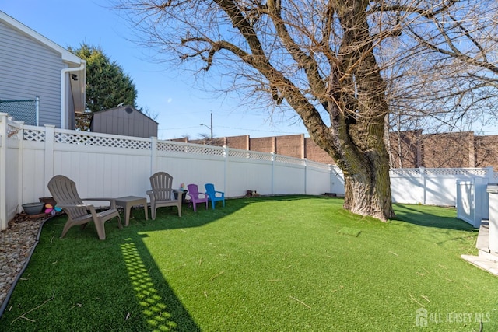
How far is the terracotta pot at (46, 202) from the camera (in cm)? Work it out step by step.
Opposite edges: (39, 198), (56, 204)
True size ≈ 35.1 cm
Size in the image = √((56 − 39)² + (204 − 198)²) = 18 px
Focal length ≈ 240 px
Distance from the camera = focal length × true size ÷ size in the image = 240 × 35.1 ÷ 18 = 468.0 cm
